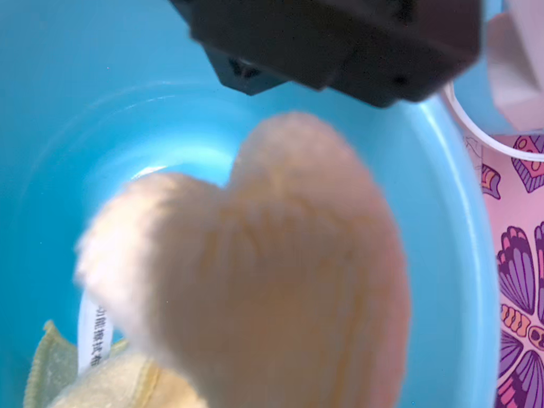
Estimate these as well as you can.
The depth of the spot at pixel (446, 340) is 0.116 m.
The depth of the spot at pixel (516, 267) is 0.543 m.
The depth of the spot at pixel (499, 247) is 0.565 m.
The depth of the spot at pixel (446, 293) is 0.117 m.
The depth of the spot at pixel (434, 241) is 0.121 m.
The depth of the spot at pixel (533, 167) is 0.516 m.
